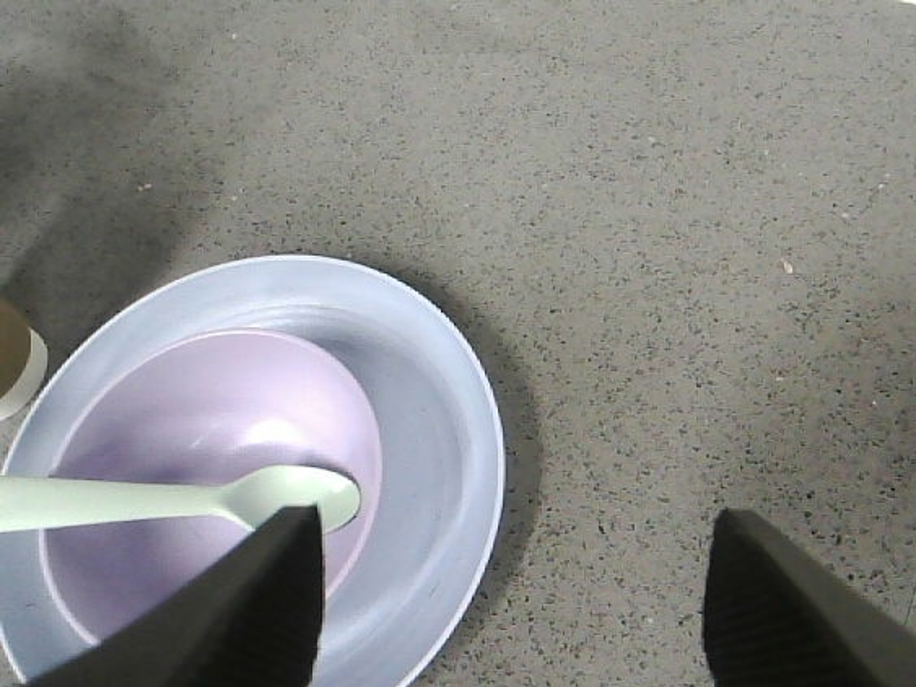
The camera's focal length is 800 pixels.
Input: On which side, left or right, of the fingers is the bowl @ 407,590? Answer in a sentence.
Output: In this image, the bowl @ 407,590 sits on the gripper's left.
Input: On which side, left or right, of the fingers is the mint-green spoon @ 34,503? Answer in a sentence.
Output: In this image, the mint-green spoon @ 34,503 sits on the gripper's left.
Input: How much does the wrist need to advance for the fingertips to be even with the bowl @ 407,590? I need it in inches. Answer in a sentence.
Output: Along the tool axis, the bowl @ 407,590 sits beyond the tool tip by 7.0 in.
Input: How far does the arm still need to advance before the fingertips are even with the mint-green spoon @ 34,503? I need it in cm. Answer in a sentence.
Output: The along-axis distance from the fingertips to the mint-green spoon @ 34,503 works out to 16.6 cm.
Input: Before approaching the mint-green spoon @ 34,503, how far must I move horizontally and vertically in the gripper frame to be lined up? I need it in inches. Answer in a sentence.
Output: To line the gripper up with the mint-green spoon @ 34,503 in its own frame, it should move 7.1 in to the left and 3.4 in down.
